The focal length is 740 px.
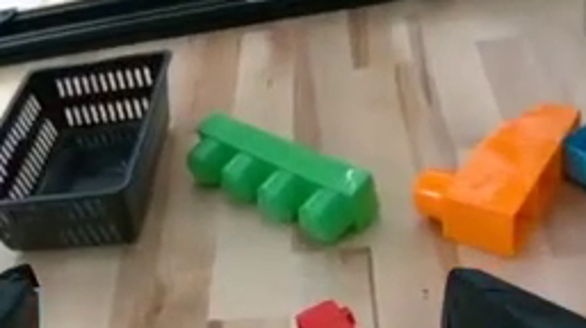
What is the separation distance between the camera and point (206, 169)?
46.1cm

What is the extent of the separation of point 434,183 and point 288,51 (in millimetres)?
224

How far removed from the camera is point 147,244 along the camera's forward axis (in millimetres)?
441

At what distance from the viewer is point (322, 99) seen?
53.4 centimetres

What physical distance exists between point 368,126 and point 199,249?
144 millimetres

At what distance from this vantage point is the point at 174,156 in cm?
50.7

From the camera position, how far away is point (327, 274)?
1.315 ft

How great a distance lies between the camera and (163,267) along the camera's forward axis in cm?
42.3

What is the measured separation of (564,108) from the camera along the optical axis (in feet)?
1.416

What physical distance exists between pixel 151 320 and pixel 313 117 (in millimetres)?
192

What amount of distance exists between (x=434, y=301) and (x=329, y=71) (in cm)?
23.1

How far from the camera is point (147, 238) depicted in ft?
1.460

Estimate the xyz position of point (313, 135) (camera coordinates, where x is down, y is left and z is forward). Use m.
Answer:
(-0.019, -0.011, 0.501)

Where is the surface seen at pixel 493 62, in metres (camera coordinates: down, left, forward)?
(-0.069, -0.134, 0.532)

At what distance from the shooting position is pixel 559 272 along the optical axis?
1.251 feet

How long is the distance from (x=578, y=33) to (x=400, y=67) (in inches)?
4.76

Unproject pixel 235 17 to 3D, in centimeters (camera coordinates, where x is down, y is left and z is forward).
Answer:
(-12.6, 5.1, 63.7)

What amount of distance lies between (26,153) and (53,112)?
52 millimetres
